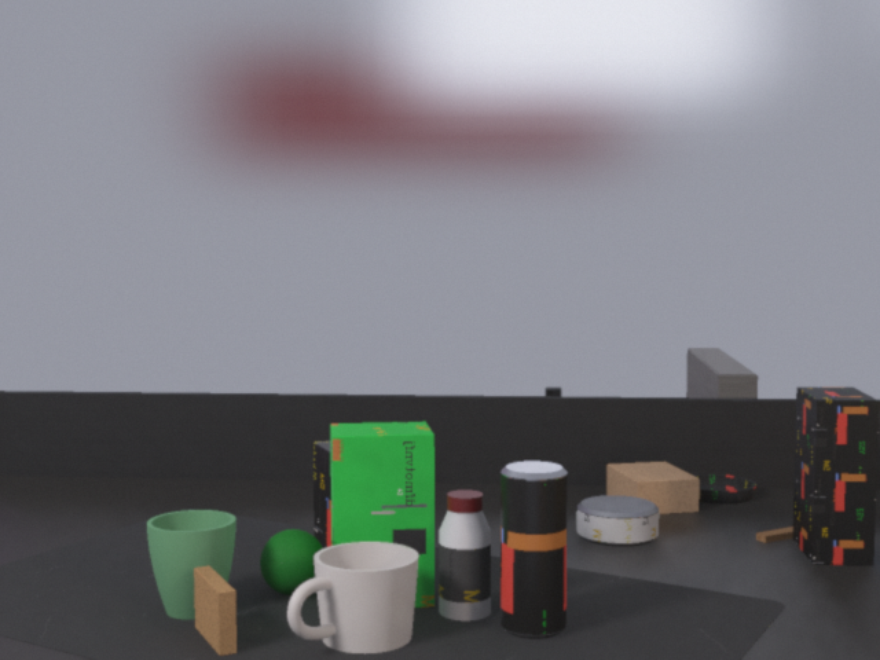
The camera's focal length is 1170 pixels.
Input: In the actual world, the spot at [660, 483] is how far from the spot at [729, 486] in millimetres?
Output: 166
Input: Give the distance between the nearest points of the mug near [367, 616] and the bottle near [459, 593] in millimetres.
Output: 37
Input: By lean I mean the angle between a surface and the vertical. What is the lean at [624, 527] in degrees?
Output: 0
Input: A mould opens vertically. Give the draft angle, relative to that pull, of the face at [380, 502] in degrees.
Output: 0
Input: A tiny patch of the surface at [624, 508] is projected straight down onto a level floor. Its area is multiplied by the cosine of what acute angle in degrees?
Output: 1
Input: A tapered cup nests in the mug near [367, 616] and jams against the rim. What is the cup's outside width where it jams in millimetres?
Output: 75
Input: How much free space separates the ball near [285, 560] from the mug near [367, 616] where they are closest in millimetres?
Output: 64
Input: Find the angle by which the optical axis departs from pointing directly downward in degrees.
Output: 85
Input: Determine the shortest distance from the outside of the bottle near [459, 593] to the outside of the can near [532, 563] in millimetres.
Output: 21
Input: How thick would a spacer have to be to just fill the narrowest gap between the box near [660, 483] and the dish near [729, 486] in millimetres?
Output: 8
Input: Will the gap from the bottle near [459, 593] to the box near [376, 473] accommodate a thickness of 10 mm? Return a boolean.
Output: false
